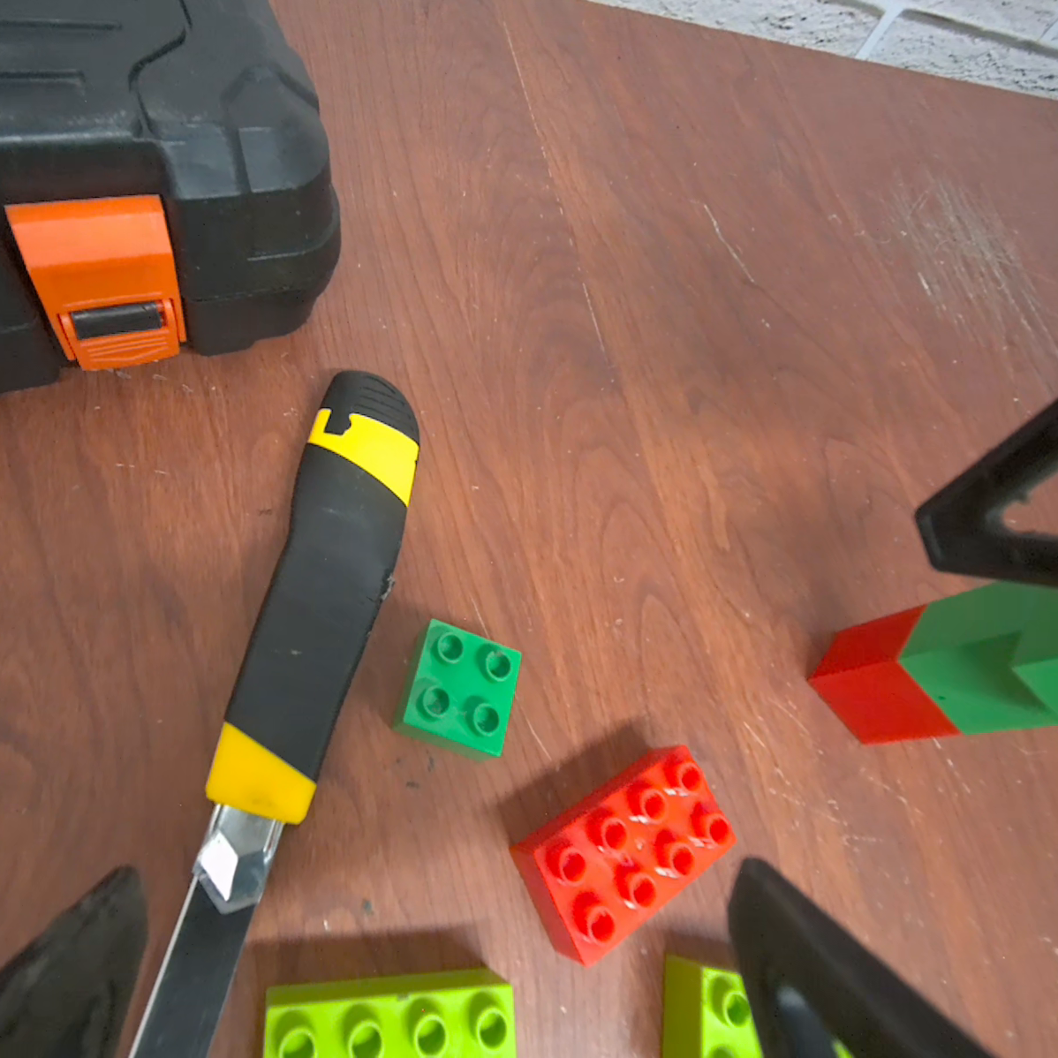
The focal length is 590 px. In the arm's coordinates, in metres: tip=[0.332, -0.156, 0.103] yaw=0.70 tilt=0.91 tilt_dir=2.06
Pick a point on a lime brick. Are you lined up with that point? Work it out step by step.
Lime brick: pixel (424, 1016)
Spot straight below the gripper: (367, 853)
Gap right in the picture ≈ 0.013 m
Gap up in the picture ≈ -0.034 m
Picture right, in the arm's axes = (cos(yaw), sin(yaw)) = (cos(0.70), sin(0.70)) = (0.765, 0.644)
Picture up, in the arm's axes = (-sin(yaw), cos(yaw)) = (-0.644, 0.765)
Move = gap right × picture right + gap up × picture up = 0.013 × (0.765, 0.644) + (-0.034) × (-0.644, 0.765) = (0.032, -0.018) m
Goal = tip + move = (0.332, -0.156) + (0.032, -0.018) = (0.364, -0.174) m
Distance to move = √(0.032² + (-0.018)²) = 0.037 m
Lined up (within 0.02 m)? 0.037 ≥ 0.02, so no
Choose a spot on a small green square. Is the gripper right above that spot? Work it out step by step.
Small green square: pixel (459, 695)
Spot straight below the gripper: (367, 853)
Gap right in the picture ≈ 0.024 m
Gap up in the picture ≈ 0.040 m
Picture right, in the arm's axes = (cos(yaw), sin(yaw)) = (cos(0.70), sin(0.70)) = (0.765, 0.644)
Picture up, in the arm's axes = (-sin(yaw), cos(yaw)) = (-0.644, 0.765)
Move = gap right × picture right + gap up × picture up = 0.024 × (0.765, 0.644) + 0.040 × (-0.644, 0.765) = (-0.007, 0.046) m
Goal = tip + move = (0.332, -0.156) + (-0.007, 0.046) = (0.325, -0.110) m
Distance to move = √((-0.007)² + 0.046²) = 0.047 m
Lined up (within 0.02 m)? 0.047 ≥ 0.02, so no
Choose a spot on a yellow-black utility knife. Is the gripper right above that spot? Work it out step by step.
Yellow-black utility knife: pixel (329, 585)
Spot straight below the gripper: (367, 853)
Gap right in the picture ≈ -0.017 m
Gap up in the picture ≈ 0.071 m
Picture right, in the arm's axes = (cos(yaw), sin(yaw)) = (cos(0.70), sin(0.70)) = (0.765, 0.644)
Picture up, in the arm's axes = (-sin(yaw), cos(yaw)) = (-0.644, 0.765)
Move = gap right × picture right + gap up × picture up = -0.017 × (0.765, 0.644) + 0.071 × (-0.644, 0.765) = (-0.059, 0.043) m
Goal = tip + move = (0.332, -0.156) + (-0.059, 0.043) = (0.273, -0.113) m
Distance to move = √((-0.059)² + 0.043²) = 0.073 m
Lined up (within 0.02 m)? 0.073 ≥ 0.02, so no
